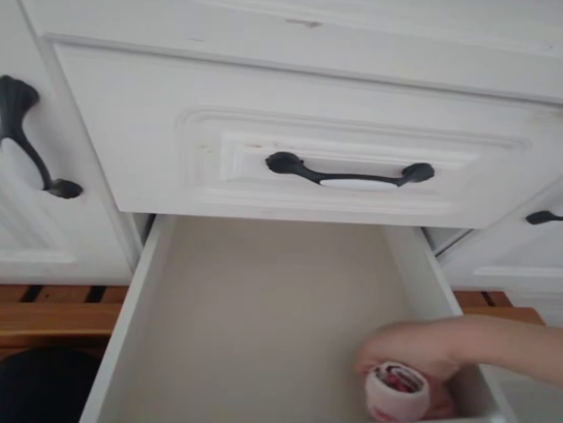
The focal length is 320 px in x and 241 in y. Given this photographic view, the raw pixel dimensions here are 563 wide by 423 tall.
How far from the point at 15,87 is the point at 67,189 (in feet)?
0.39

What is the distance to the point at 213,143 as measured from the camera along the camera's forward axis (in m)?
0.23

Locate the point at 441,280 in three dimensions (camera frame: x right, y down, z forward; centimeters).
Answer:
(20.2, 11.3, 42.0)

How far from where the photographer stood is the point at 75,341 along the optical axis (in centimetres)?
48.2

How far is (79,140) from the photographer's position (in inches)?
8.79

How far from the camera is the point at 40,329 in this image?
48.5cm

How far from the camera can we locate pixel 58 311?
513 millimetres

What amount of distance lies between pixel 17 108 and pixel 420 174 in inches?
11.02

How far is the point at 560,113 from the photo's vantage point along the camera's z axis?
0.21m

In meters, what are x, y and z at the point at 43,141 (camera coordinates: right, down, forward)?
(-0.169, -0.066, 0.224)

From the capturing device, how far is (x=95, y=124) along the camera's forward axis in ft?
0.68

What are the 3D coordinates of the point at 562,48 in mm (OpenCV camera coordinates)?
(152, -116, 154)

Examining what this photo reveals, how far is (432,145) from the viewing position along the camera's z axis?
0.791ft

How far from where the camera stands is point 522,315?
0.60 m
